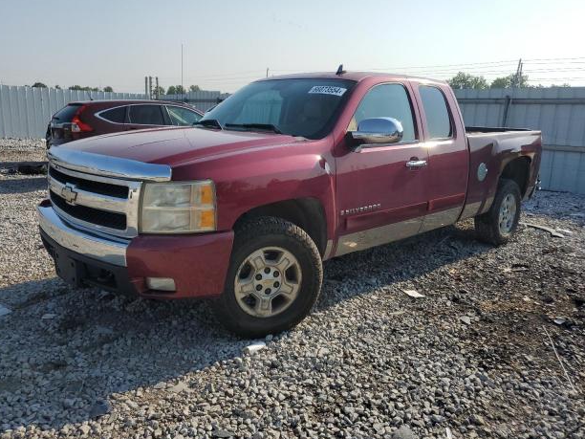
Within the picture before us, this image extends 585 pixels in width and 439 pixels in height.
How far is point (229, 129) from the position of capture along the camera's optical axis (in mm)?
4314

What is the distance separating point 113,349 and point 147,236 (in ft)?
2.98

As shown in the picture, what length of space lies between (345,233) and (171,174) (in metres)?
1.60

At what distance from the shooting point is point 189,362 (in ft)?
10.8

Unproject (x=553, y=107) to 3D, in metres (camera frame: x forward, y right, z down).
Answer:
(11.21, 5.87, -2.51)

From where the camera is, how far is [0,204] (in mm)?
8053

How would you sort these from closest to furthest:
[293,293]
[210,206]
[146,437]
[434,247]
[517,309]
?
[146,437]
[210,206]
[293,293]
[517,309]
[434,247]

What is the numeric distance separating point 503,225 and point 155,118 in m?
7.11

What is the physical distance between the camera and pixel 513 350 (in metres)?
3.59

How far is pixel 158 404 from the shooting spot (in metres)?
2.83

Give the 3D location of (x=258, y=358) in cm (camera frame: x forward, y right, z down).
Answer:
(333, -23, 92)

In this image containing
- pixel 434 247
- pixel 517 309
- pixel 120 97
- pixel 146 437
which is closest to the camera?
pixel 146 437

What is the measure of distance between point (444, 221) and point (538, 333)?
1.59m

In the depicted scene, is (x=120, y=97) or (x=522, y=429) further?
(x=120, y=97)

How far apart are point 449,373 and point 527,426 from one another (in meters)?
0.58

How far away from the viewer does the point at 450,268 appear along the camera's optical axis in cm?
541

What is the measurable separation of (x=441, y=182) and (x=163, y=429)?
344 centimetres

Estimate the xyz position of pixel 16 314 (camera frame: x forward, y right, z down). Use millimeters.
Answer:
(3900, -2142, 735)

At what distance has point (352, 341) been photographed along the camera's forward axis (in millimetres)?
3622

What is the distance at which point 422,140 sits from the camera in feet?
15.5

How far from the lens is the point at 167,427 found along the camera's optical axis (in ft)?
8.62

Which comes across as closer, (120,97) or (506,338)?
(506,338)

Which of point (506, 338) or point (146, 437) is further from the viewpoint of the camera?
point (506, 338)
